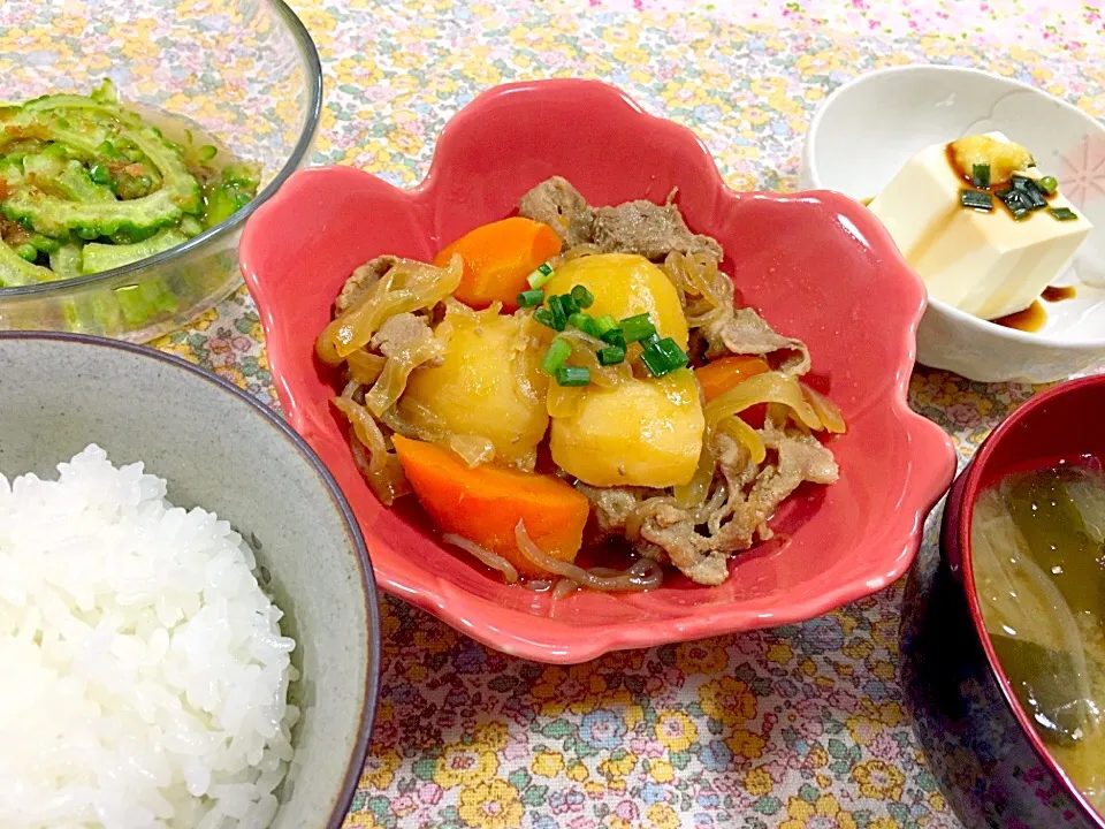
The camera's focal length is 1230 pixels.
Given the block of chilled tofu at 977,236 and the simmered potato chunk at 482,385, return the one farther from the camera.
the block of chilled tofu
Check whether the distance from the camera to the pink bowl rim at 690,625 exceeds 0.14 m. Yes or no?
yes
